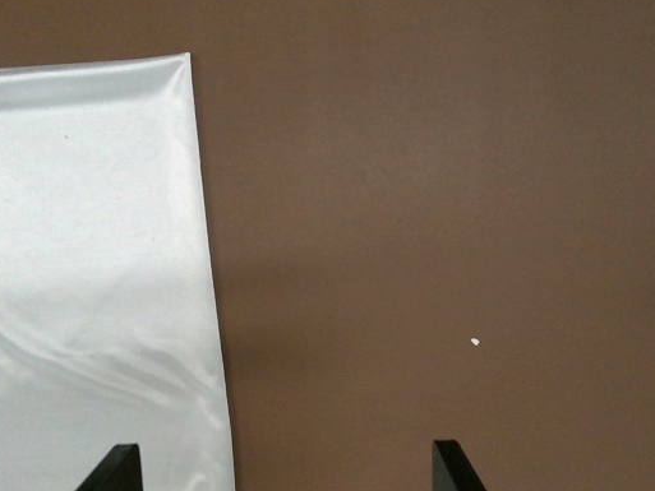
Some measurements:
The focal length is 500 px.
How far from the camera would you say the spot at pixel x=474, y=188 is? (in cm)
57.4 centimeters.
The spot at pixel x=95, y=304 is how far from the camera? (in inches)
22.5 inches.
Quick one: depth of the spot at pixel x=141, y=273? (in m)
0.570 meters.
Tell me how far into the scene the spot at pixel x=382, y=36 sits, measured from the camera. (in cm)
56.1 centimeters.
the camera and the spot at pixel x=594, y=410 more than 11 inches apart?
Yes.
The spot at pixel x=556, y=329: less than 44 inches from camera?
Yes.
